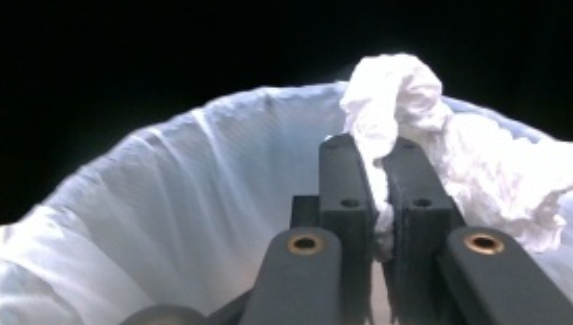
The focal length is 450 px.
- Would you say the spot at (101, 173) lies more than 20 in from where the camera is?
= No
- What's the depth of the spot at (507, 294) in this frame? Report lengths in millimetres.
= 58
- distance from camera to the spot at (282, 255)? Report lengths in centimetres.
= 6.9
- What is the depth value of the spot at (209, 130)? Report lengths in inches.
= 10.3
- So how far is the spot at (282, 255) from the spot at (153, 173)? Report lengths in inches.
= 7.4
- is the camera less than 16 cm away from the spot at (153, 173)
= No
